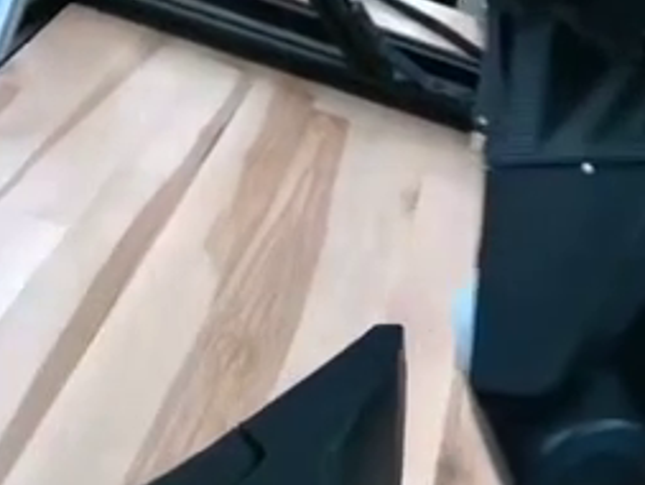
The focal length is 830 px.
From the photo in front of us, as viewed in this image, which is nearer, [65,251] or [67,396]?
[67,396]

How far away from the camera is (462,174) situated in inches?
22.75

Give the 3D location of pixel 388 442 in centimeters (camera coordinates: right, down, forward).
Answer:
(0.8, 2.2, 9.2)

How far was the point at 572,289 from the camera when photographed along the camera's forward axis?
95 mm

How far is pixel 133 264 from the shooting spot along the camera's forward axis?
1.531 feet

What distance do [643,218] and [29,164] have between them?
1.507 ft

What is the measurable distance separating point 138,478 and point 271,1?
0.393 meters

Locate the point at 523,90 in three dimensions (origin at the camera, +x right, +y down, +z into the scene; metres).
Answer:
(0.030, -0.022, 0.118)

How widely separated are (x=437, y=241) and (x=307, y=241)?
84 mm

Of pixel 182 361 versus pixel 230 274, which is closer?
pixel 182 361

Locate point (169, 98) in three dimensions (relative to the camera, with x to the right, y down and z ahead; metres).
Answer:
(-0.098, -0.096, 0.574)

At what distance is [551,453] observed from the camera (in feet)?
0.295

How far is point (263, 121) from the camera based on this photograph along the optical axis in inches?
22.66

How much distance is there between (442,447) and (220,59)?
33.7cm

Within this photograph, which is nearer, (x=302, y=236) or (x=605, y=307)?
(x=605, y=307)

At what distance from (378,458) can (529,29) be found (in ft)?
0.241

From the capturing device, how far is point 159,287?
458 millimetres

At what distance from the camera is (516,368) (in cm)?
9.4

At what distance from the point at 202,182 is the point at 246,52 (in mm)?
145

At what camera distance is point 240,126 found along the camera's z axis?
56.7 centimetres

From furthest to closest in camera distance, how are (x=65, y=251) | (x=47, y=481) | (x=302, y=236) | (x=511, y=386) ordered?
(x=302, y=236) > (x=65, y=251) > (x=47, y=481) > (x=511, y=386)

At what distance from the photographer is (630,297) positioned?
0.096m

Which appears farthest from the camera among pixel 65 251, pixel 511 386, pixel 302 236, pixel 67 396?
pixel 302 236
